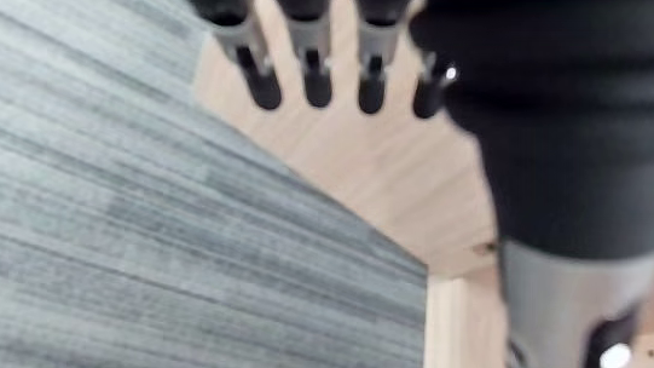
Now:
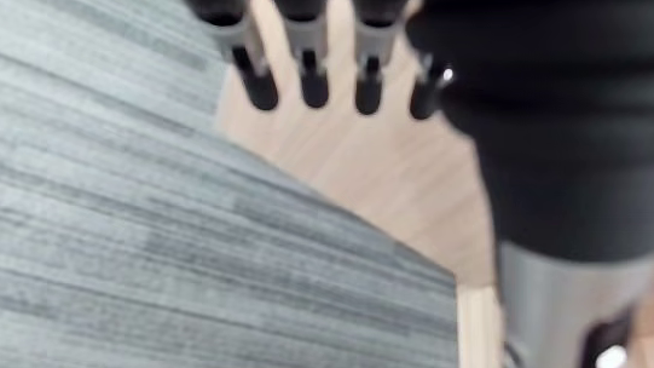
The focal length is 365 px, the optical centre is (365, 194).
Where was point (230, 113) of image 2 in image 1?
[207, 82]
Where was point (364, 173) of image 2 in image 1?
[341, 153]
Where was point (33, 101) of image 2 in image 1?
[1, 50]
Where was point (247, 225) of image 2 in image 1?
[218, 199]
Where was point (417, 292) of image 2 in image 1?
[388, 280]
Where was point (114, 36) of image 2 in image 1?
out of view
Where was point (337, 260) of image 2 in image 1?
[310, 242]
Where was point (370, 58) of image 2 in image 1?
on the gripper
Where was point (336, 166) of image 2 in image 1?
[314, 144]
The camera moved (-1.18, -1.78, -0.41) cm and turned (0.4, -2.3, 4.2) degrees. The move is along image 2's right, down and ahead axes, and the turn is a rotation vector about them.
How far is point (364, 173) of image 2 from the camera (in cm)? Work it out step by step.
In image 1: (341, 153)
Lens distortion: small
Corrected for the turn = (341, 153) rotated by (-0.4, 2.3, -4.2) degrees = (353, 157)
Parallax in y = 157 - 173 = -16 px
Pixels from centre = 157 - 194 = -37 px
Depth = (focal length · move down - pixels from centre · move ahead) / parallax = (365 · (-1.78) - (-37) · (-0.41)) / (-16) = (-649.7 - 15.17) / (-16) = -664.87 / (-16) = 41.6 cm
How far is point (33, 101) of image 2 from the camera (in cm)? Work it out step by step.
In image 1: (1, 50)
Lens distortion: small
Corrected for the turn = (1, 50) rotated by (-0.4, 2.3, -4.2) degrees = (21, 84)
Parallax in y = 84 - 101 = -17 px
Pixels from centre = 84 - 194 = -110 px
Depth = (focal length · move down - pixels from centre · move ahead) / parallax = (365 · (-1.78) - (-110) · (-0.41)) / (-17) = (-649.7 - 45.1) / (-17) = -694.8 / (-17) = 40.9 cm
